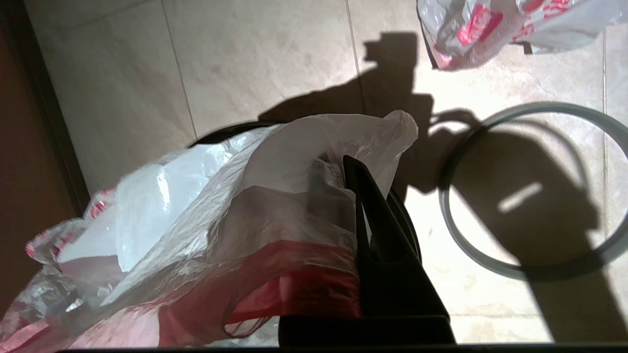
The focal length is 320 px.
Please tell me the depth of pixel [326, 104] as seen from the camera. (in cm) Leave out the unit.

49.6

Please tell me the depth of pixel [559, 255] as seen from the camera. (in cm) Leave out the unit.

45.0

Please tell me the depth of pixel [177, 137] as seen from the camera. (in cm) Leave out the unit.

58.2

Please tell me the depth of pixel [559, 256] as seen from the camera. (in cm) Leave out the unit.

45.0

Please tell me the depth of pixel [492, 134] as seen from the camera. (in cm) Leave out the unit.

44.1

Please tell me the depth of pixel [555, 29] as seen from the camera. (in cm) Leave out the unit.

28.4

